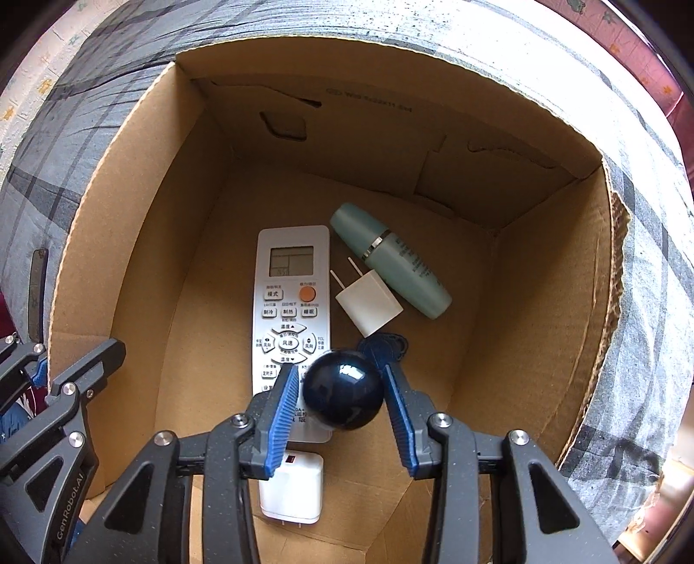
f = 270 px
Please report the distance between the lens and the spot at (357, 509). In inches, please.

Looks like 6.4 inches.

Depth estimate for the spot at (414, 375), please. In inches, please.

It's roughly 6.6 inches from the lens.

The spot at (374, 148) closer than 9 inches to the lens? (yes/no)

Yes

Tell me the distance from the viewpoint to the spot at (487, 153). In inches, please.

Around 3.9 inches.

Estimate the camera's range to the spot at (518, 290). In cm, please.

Maybe 12.5 centimeters.

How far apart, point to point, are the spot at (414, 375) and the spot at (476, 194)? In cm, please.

It's about 12.2 centimeters.

